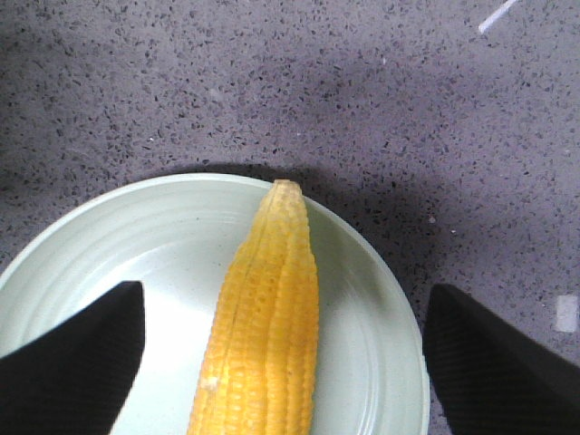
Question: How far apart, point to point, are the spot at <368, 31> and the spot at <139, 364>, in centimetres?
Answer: About 18.4cm.

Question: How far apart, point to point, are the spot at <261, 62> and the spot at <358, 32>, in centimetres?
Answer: About 5.1cm.

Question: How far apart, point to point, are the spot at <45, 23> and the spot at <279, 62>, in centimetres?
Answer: About 10.7cm.

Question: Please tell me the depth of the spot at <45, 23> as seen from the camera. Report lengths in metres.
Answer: I'd estimate 0.205m.

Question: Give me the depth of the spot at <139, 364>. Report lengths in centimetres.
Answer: The spot at <139, 364> sits about 11.4cm away.

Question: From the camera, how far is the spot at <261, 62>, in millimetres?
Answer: Depth: 215mm.

